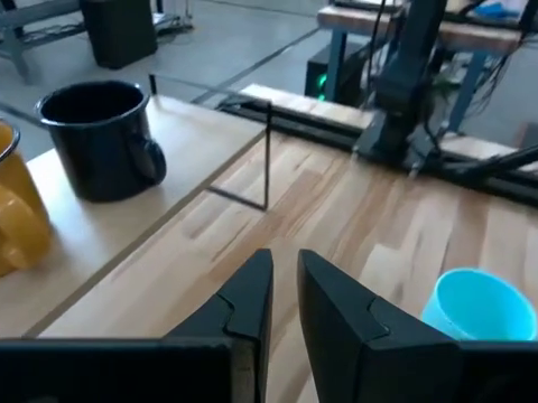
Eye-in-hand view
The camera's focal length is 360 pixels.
Input: Sweeping your eyes across from the left edge, would the black mug be seen after or before the midpoint?
Output: before
Input: Looking at this photo directly, which side of the picture is the black mug on, right or left?
Output: left
